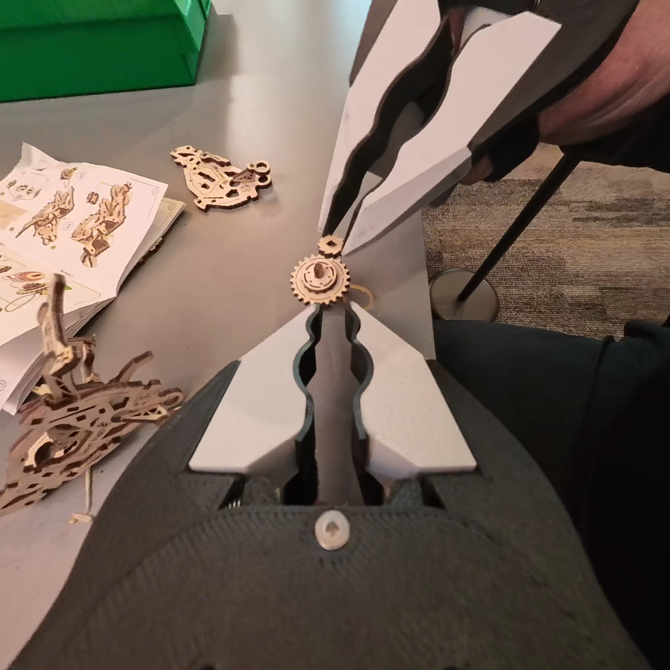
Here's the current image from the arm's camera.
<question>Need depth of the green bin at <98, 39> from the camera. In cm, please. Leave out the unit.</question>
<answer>24.7</answer>
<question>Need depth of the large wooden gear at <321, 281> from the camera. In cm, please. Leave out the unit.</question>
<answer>15.6</answer>
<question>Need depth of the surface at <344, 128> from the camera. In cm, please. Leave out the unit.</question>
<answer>12.8</answer>
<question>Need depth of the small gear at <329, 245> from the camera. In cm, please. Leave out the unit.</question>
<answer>14.5</answer>
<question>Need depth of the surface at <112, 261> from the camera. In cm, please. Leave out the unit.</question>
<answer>19.5</answer>
